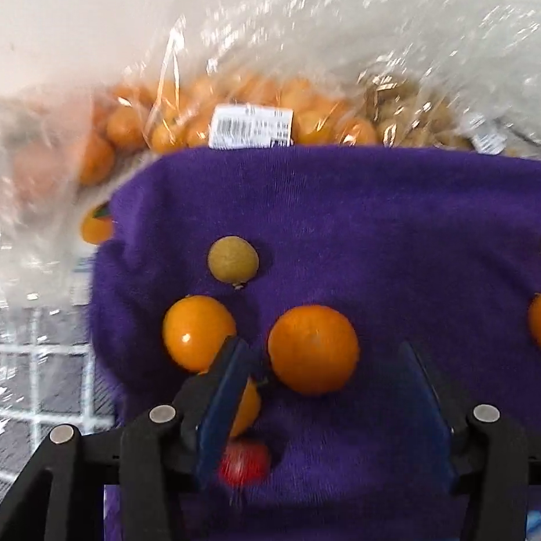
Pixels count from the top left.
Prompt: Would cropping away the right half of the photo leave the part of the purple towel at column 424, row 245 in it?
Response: No

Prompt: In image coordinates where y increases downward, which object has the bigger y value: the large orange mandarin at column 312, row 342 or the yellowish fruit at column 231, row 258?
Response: The large orange mandarin

